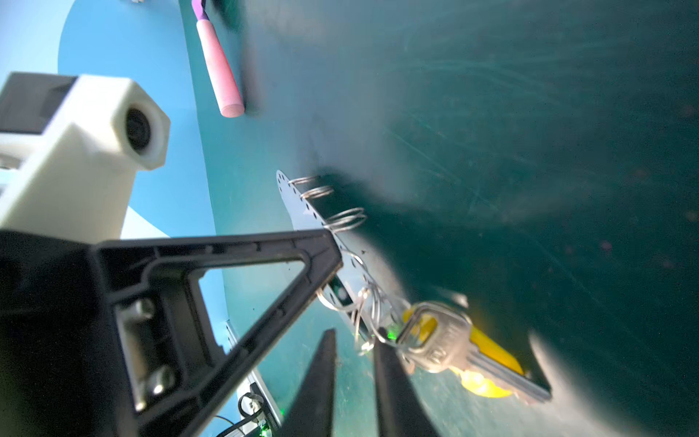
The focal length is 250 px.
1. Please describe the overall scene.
A black and white gripper extends from the left over a dark teal surface. Near it lies a perforated metal strip with several wire rings, next to a metal clasp and something yellow. A tool with a pink handle lies near the top, and a light blue and white area is visible on the left.
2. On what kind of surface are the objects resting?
A dark teal, scuffed flat surface.
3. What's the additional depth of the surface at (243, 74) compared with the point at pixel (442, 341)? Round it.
about 18 centimeters
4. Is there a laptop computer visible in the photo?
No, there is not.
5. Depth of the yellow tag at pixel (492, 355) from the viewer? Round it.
about 9 centimeters
